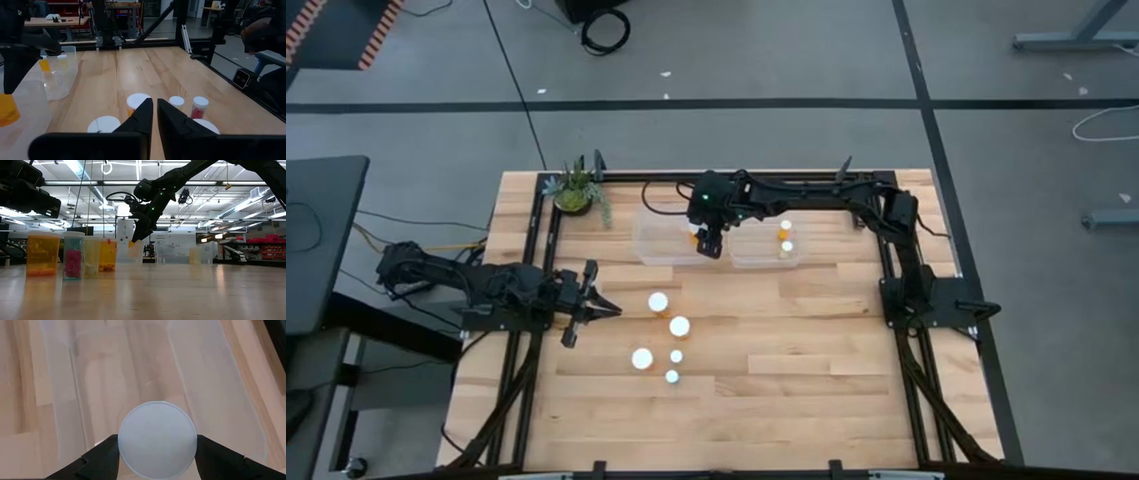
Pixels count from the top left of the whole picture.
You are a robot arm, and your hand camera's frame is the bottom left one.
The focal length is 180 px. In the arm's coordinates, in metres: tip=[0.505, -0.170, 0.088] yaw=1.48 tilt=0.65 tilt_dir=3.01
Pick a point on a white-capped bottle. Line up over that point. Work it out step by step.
White-capped bottle: pixel (156, 447)
Spot straight below the gripper: (159, 441)
Gap right in the image ≈ -0.003 m
Gap up in the image ≈ -0.004 m
Image right, in the arm's axes = (cos(yaw), sin(yaw)) = (cos(1.48), sin(1.48)) = (0.091, 0.996)
Image up, in the arm's axes = (-sin(yaw), cos(yaw)) = (-0.996, 0.091)
Move = gap right × image right + gap up × image up = -0.003 × (0.091, 0.996) + (-0.004) × (-0.996, 0.091) = (0.004, -0.003) m
New position = tip + move = (0.505, -0.170) + (0.004, -0.003) = (0.509, -0.173) m
Length of the move = √(0.004² + (-0.003)²) = 0.005 m
Lined up before moving (within 0.02 m)? 0.005 < 0.02, so yes
